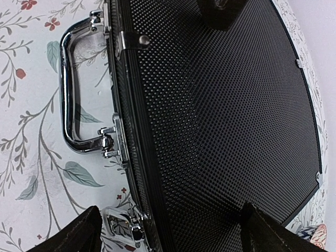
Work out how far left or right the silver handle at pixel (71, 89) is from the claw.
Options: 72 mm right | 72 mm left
72 mm left
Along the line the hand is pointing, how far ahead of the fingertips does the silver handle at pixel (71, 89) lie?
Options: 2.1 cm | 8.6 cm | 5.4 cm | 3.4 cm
5.4 cm
